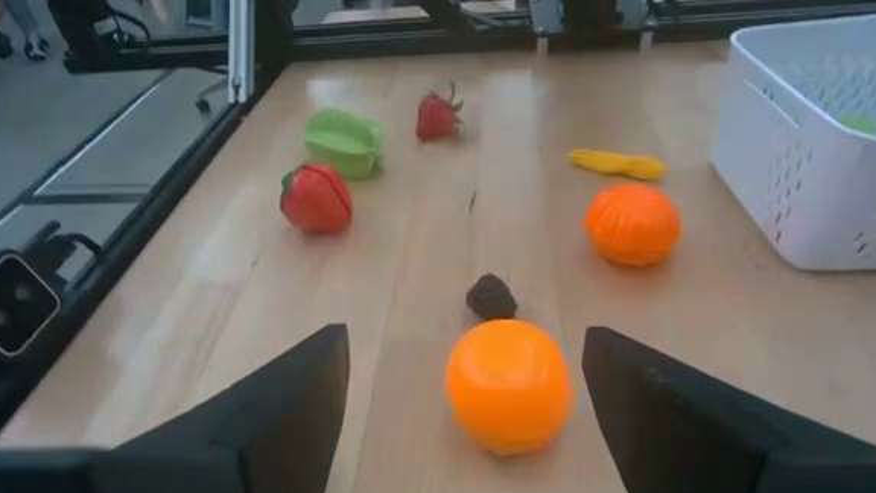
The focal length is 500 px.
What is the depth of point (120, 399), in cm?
25.3
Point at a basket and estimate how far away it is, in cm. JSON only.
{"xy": [814, 136], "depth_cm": 24.1}
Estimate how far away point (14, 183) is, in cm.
227.6
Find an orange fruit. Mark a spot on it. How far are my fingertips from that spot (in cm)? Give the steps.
Where the fingertips would meet: at (474, 352), depth ≈ 10.9 cm
Orange fruit: at (507, 375), depth ≈ 19.0 cm
Forward = object depth - fingertip depth = 19.0 - 10.9 = 8.1 cm
Right of the fingertips ≈ 2.1 cm
Down from the fingertips ≈ 2.2 cm
Distance = √(forward² + right² + down²) = √(8.1² + 2.1² + 2.2²) = 8.7 cm
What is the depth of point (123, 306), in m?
0.30
